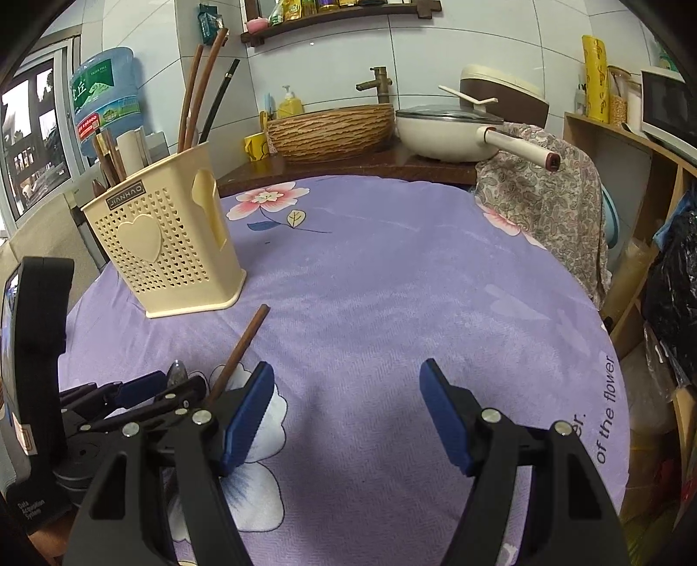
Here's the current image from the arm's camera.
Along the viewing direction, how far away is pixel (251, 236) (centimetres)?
Roughly 35.6 cm.
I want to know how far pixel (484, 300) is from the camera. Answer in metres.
Roughly 0.194 m.
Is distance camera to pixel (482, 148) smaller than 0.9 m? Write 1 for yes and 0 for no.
1
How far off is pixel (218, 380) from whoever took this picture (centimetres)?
Roughly 17.9 cm.
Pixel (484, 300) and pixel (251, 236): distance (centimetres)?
Roughly 30.7 cm.
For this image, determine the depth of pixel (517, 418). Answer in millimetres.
Roughly 123 mm.
